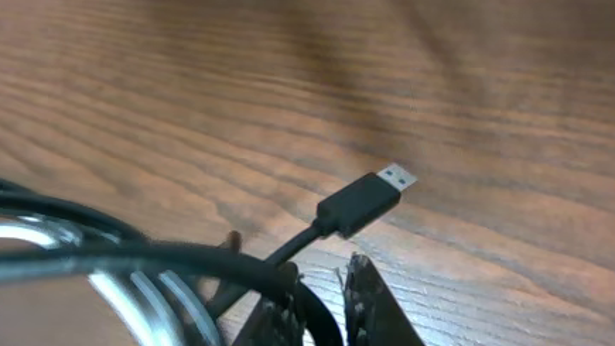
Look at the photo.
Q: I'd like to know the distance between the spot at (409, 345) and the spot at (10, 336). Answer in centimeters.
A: 37.9 cm
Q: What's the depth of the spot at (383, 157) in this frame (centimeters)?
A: 24.8 cm
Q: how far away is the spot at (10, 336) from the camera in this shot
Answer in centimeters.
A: 34.8 cm
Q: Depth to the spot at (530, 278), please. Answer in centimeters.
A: 22.0 cm
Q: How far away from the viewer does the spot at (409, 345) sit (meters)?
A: 0.064 m
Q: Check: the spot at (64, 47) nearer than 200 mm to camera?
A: nope
